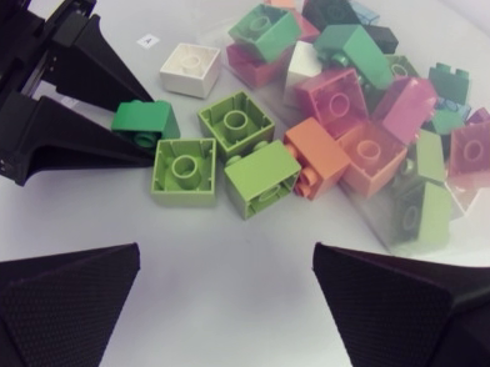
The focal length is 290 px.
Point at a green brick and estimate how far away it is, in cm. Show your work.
Pixel: (184, 171)
Edge pixels: (154, 172), (214, 172)
Span in the image = 214 - 154 = 60 px
Physical span: about 3.1 cm
Depth = focal length * physical span / span in the image = 290 * 3.1 / 60 = 15.0 cm
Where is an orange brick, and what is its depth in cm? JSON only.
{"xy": [375, 160], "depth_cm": 12.0}
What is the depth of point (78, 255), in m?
0.067
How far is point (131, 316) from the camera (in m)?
0.131
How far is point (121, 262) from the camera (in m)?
0.086
